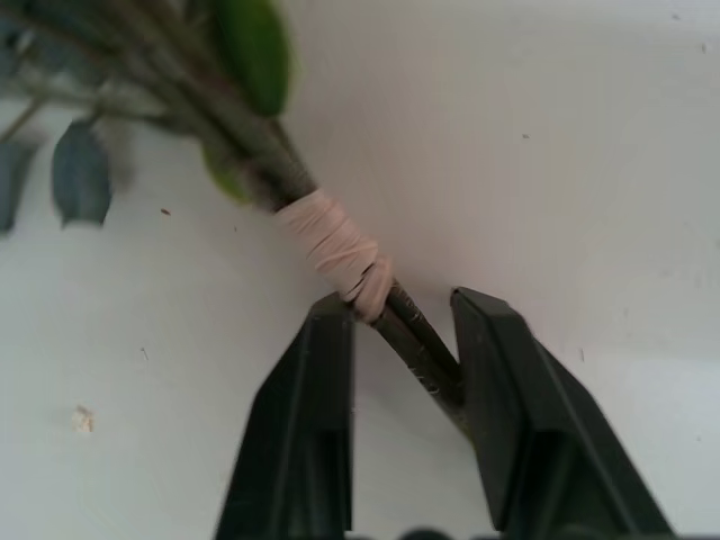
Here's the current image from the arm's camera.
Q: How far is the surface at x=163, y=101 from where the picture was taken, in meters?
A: 0.085 meters
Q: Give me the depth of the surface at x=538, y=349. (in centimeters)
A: 7.3 centimeters
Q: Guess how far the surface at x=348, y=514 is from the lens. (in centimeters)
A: 6.9 centimeters
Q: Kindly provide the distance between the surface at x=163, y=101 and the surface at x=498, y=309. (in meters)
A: 0.076 meters
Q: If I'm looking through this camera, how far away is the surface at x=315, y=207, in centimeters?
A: 8.7 centimeters
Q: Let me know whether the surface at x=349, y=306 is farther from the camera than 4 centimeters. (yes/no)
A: yes
